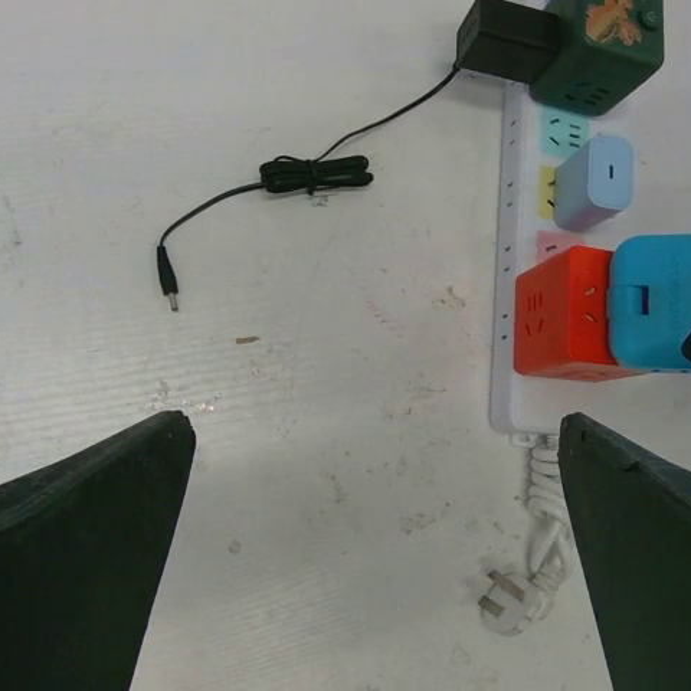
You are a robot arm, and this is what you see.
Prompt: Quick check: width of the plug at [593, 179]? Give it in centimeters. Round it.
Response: Just about 5 cm.

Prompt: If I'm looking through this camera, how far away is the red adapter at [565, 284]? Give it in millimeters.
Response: I'd say 306 mm.

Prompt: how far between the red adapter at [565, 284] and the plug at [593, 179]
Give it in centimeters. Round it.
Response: They're about 7 cm apart.

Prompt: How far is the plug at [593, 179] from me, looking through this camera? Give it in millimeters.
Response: It's roughly 340 mm from the lens.

